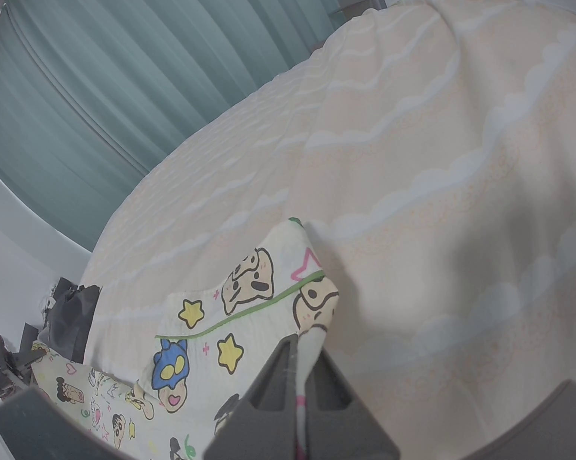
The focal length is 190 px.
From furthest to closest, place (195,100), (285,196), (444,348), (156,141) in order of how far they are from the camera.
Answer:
(156,141), (195,100), (285,196), (444,348)

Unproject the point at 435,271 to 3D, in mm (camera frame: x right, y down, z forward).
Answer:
(69, 19, 76)

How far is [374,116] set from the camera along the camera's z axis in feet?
0.473

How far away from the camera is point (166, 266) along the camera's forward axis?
219 millimetres

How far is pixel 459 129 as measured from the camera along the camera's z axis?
0.293 feet

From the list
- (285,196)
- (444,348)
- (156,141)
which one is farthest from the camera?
(156,141)

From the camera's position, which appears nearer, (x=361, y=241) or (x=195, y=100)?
(x=361, y=241)

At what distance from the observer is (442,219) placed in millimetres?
84

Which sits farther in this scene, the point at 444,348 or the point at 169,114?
the point at 169,114

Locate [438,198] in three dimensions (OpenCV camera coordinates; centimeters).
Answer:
(8.3, -1.8, 8.9)

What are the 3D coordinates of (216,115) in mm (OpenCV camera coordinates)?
(-455, -719, 1079)

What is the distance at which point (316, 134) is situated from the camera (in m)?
0.151

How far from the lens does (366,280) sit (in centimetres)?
9.3

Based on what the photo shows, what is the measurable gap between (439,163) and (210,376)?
18.6 centimetres

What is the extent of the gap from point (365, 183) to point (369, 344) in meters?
0.096

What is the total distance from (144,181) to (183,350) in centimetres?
106.5

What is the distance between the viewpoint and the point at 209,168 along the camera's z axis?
0.343m

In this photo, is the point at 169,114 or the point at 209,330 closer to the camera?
the point at 209,330

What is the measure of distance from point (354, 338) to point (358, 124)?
0.160 metres

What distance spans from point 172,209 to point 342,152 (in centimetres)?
32.1

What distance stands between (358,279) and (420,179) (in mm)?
71

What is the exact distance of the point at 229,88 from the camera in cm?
96.8

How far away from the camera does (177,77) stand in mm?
861
